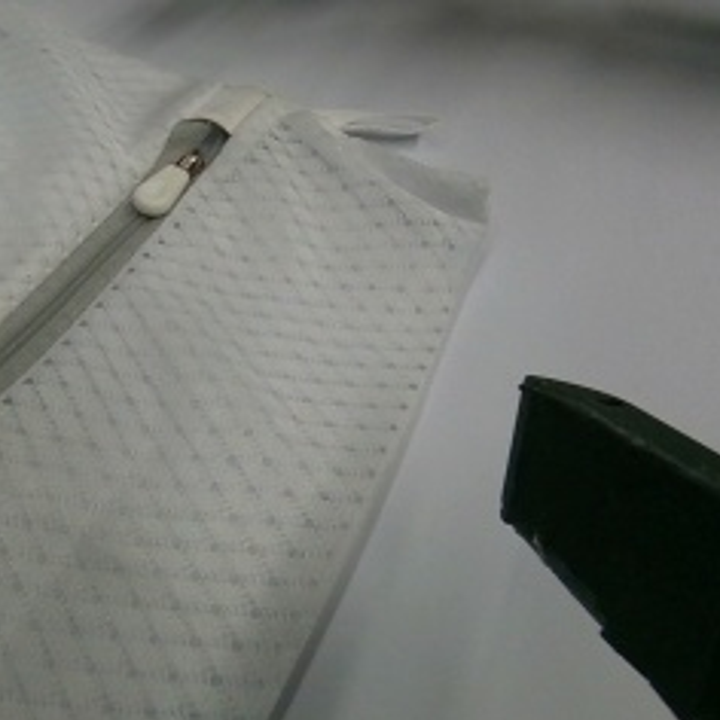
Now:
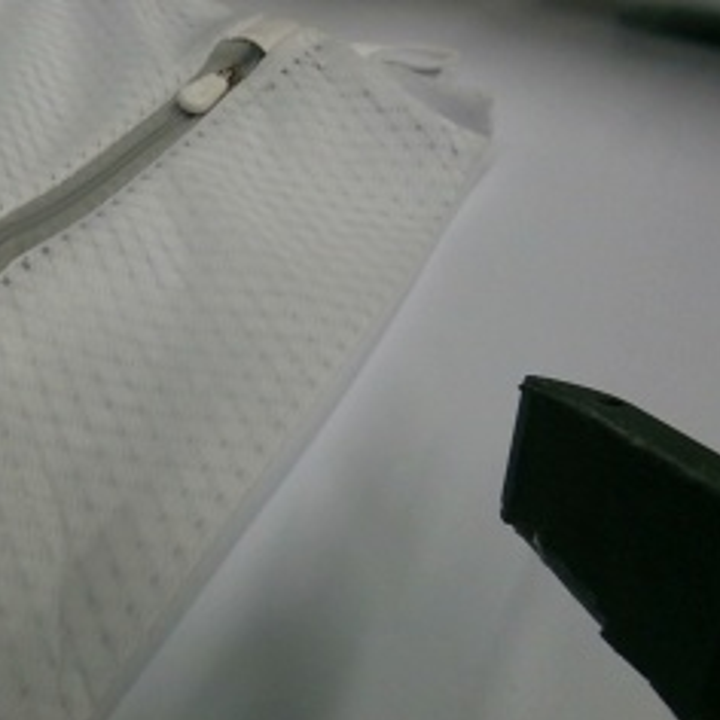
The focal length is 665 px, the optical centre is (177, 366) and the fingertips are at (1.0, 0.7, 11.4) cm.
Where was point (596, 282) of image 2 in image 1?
[605, 344]
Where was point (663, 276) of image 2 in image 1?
[669, 327]
